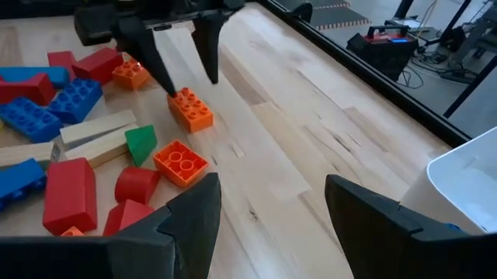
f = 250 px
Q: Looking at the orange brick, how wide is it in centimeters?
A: 4.3
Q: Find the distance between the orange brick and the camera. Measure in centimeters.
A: 31.5
